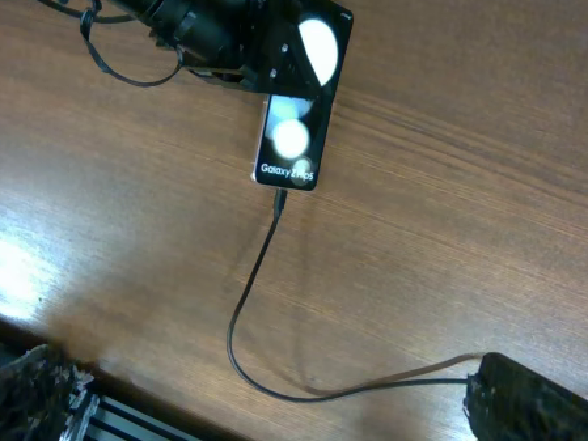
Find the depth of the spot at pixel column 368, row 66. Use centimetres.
40
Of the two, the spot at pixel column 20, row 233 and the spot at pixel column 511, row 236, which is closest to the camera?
spot at pixel column 511, row 236
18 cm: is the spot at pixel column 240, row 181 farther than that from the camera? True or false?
true
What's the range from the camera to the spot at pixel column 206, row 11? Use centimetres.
27
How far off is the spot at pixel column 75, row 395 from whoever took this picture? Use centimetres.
41
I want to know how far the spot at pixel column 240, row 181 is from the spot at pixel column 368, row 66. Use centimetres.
16
